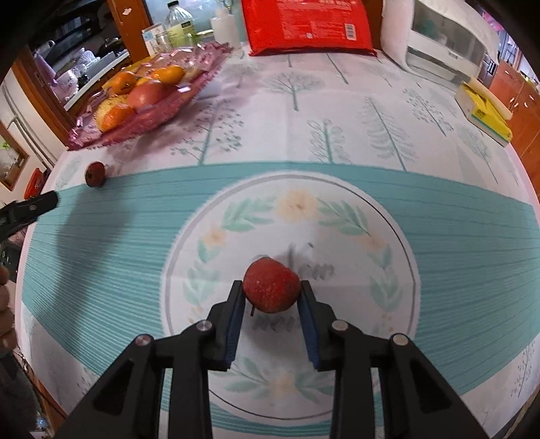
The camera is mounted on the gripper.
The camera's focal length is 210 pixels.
The distance between the lens and the spot at pixel column 353, row 152 is 7.2 inches.
Seen from the camera, the spot at pixel column 244, row 178 lies at a depth of 7.1 inches.
Relative to the camera, the spot at pixel column 223, row 243 sits at a depth of 6.2 inches.
The difference in camera distance, the spot at pixel column 197, row 213 minus the spot at pixel column 284, row 317, is 1.5 inches.
